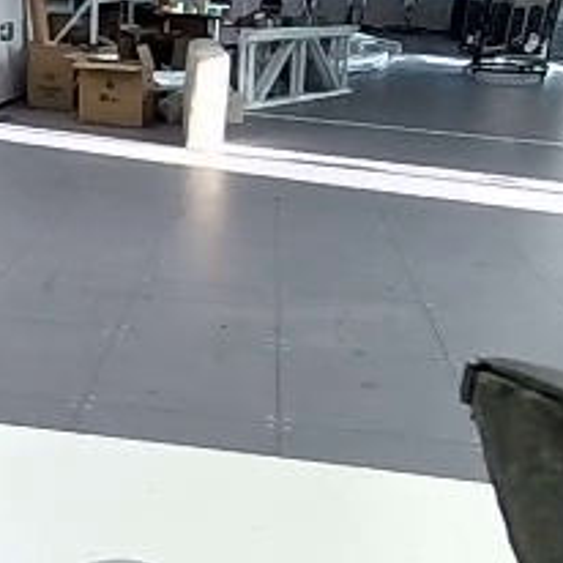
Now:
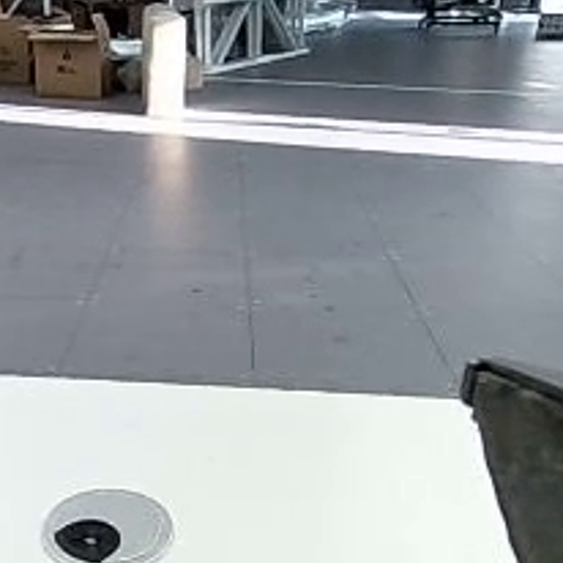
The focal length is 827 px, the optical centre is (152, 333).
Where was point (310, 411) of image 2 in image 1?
[336, 485]
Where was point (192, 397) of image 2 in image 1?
[216, 462]
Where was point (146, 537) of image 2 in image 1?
out of view
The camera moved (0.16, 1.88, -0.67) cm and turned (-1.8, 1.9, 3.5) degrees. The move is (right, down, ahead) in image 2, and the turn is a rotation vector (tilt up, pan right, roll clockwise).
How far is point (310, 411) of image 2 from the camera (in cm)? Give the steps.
Match in image 1: (336, 485)
Lens distortion: small
With the camera's turn undone = (336, 485) rotated by (1.8, -1.9, -3.5) degrees = (315, 447)
Shift in y = 447 − 411 = 36 px
Pixels from centre = 447 − 333 = 114 px
Depth = (focal length × move down − pixels from centre × move ahead) ÷ shift = (827 × 1.88 − 114 × (-0.67)) ÷ 36 = (1554.76 − (-76.38)) ÷ 36 = 1631.14 ÷ 36 = 45.3 cm
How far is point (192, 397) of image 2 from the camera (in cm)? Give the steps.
Match in image 1: (216, 462)
Lens distortion: small
With the camera's turn undone = (216, 462) rotated by (1.8, -1.9, -3.5) degrees = (195, 432)
Shift in y = 432 − 397 = 35 px
Pixels from centre = 432 − 333 = 99 px
Depth = (focal length × move down − pixels from centre × move ahead) ÷ shift = (827 × 1.88 − 99 × (-0.67)) ÷ 35 = (1554.76 − (-66.33)) ÷ 35 = 1621.09 ÷ 35 = 46.3 cm
